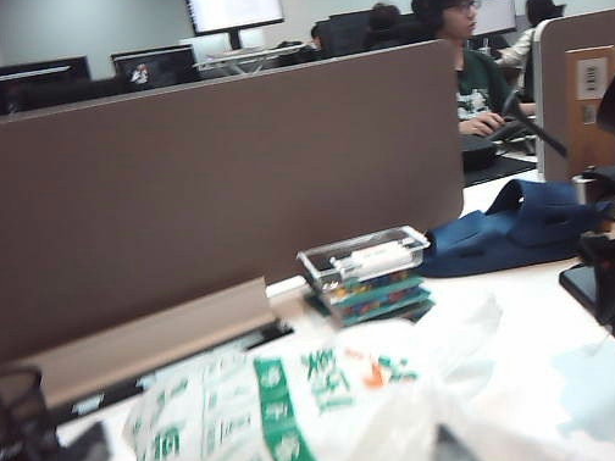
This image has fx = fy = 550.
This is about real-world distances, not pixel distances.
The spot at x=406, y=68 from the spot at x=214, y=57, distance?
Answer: Around 351 cm
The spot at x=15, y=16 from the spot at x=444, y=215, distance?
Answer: Around 459 cm
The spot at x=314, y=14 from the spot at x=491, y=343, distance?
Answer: Around 462 cm
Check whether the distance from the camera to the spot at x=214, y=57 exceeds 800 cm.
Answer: No
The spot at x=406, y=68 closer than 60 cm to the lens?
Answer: No
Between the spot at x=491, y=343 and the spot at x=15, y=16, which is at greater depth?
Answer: The spot at x=15, y=16
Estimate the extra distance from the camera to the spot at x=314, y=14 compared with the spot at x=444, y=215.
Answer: Around 381 cm
